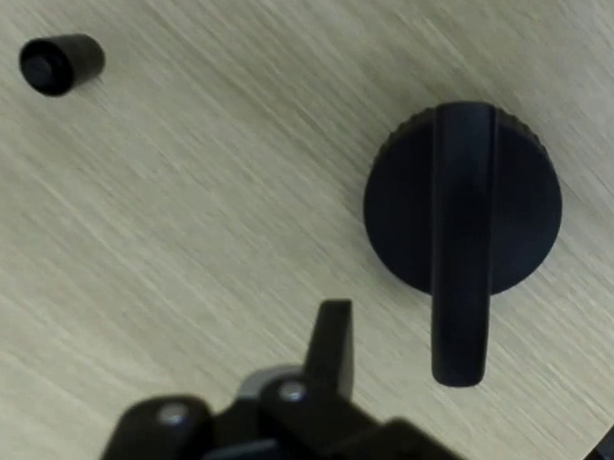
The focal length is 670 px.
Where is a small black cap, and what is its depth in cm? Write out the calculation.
Location: (60, 59)
Edges: (21, 71), (104, 59)
Size in the image = √((104 - 21)² + (71 - 59)²) = 84 px
True size ≈ 2.7 cm
Distance from the camera = focal length · true size / size in the image = 670 · 2.7 / 84 = 21.5 cm
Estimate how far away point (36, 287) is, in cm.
27.4
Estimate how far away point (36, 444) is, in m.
0.312
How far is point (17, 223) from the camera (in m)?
0.263
